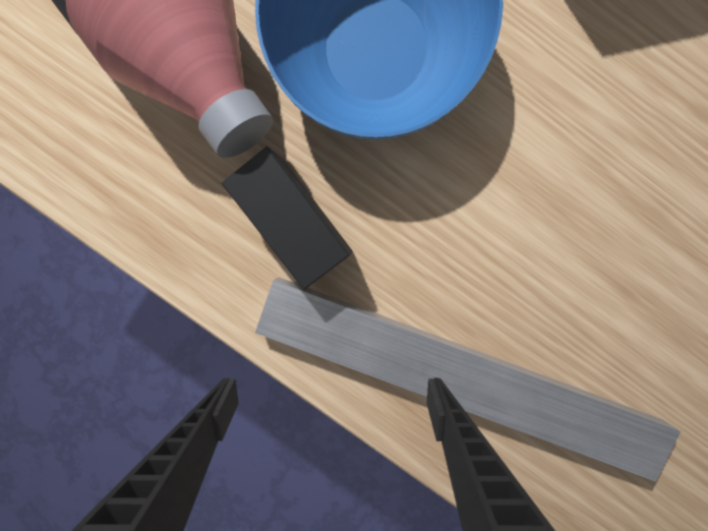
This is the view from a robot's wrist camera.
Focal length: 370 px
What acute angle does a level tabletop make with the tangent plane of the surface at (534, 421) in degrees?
0 degrees

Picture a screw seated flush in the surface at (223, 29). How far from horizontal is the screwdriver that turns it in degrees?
21 degrees

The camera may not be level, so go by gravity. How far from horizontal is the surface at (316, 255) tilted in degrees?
0 degrees

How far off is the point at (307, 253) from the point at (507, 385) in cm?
12.6 centimetres

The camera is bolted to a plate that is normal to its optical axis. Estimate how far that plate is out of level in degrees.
6 degrees

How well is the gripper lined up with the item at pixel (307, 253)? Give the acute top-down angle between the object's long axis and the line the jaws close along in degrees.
53 degrees

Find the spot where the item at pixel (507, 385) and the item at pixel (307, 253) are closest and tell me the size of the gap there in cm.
0.5 centimetres

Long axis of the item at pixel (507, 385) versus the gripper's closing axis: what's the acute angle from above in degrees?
20 degrees

